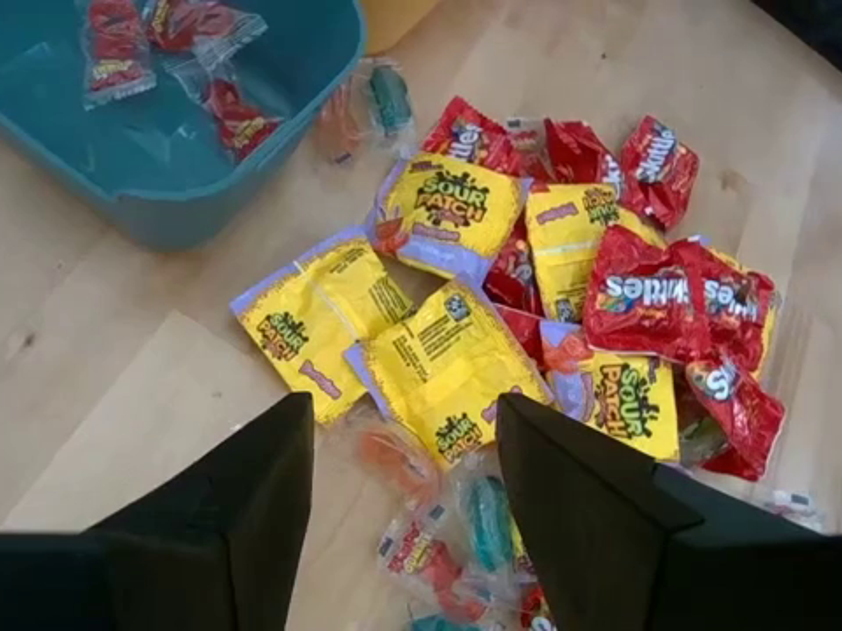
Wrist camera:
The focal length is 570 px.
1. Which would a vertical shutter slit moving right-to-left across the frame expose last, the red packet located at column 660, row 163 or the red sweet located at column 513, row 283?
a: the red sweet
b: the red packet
a
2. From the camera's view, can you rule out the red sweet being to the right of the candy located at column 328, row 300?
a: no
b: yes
a
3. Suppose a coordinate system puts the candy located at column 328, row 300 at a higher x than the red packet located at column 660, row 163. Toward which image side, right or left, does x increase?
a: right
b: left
b
